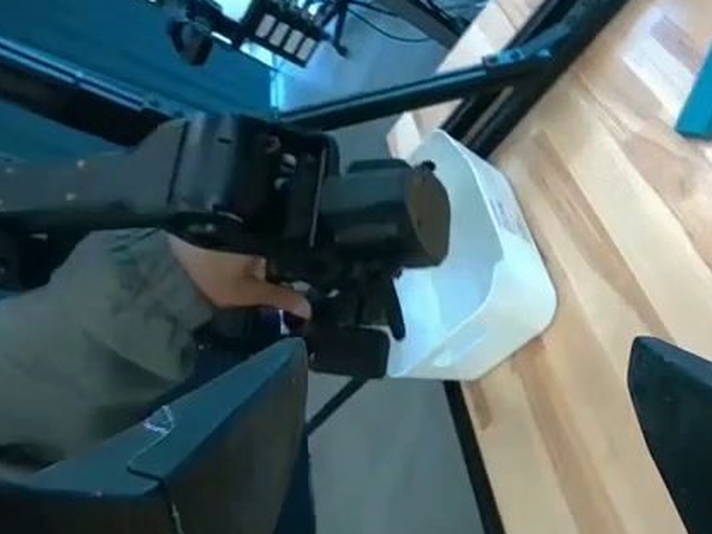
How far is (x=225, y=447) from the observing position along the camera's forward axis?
0.072 metres

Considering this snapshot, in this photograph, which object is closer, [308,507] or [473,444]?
[473,444]

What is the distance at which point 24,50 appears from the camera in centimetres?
44.3

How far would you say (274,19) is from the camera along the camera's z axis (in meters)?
1.597

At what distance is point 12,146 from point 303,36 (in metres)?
1.803

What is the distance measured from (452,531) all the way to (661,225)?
1.403 metres

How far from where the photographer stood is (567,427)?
0.389 metres

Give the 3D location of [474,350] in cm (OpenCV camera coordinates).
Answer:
(9.7, 6.7, 44.1)

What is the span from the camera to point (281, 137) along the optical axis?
0.260 meters

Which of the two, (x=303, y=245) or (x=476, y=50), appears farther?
(x=476, y=50)

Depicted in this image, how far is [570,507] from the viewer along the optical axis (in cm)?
36.9

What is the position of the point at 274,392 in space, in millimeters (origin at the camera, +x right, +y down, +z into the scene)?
(-12, 19, 88)

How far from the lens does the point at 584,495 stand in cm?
36.2

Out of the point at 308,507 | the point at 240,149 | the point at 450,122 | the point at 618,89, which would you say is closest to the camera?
the point at 240,149

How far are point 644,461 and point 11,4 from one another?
3.732 m

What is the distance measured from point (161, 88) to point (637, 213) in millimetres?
3457

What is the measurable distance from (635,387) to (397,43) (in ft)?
9.059

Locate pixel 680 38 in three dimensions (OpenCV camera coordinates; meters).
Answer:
(0.245, -0.174, 0.392)

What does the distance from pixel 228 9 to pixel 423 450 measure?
1.436 meters

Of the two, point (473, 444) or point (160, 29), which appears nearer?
point (473, 444)

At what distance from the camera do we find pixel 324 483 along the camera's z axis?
220.9 cm

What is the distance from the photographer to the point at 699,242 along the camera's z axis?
33.8 cm

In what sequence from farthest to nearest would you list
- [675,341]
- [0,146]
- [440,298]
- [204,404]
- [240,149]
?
[0,146]
[440,298]
[675,341]
[240,149]
[204,404]
